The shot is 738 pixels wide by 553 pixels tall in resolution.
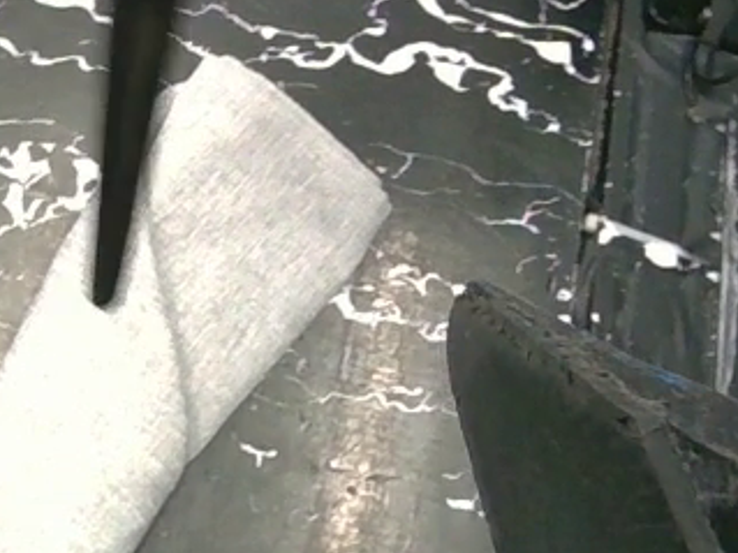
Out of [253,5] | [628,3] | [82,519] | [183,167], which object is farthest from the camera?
[628,3]

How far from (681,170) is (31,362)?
1.133ft

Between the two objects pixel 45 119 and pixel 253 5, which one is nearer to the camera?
pixel 45 119

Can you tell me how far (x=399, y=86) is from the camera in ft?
1.73

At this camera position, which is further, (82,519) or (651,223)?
(651,223)

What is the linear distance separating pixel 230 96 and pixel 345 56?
8.9 cm

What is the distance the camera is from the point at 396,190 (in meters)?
0.51

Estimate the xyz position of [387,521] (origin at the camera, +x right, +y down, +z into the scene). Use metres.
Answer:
(0.005, 0.106, 0.461)

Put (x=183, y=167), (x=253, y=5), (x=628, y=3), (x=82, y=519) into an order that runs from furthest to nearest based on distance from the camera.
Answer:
(x=628, y=3)
(x=253, y=5)
(x=183, y=167)
(x=82, y=519)

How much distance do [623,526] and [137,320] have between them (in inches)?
13.13

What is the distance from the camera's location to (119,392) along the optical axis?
41.0 cm

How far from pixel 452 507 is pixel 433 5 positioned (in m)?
0.26

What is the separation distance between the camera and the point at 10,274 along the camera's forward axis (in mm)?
444

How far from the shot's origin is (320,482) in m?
0.46

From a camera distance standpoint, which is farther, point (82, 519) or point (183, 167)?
point (183, 167)

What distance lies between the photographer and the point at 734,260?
0.54m

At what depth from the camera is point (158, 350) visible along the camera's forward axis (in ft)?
1.36

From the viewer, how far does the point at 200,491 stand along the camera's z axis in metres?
0.44

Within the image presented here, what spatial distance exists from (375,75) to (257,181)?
102 millimetres

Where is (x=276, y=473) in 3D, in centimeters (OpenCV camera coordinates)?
(-4.2, 8.6, 45.3)

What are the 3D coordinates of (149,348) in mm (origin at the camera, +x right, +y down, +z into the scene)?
(-92, 30, 414)

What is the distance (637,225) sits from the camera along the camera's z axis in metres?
0.54

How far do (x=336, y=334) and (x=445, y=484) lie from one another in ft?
0.27
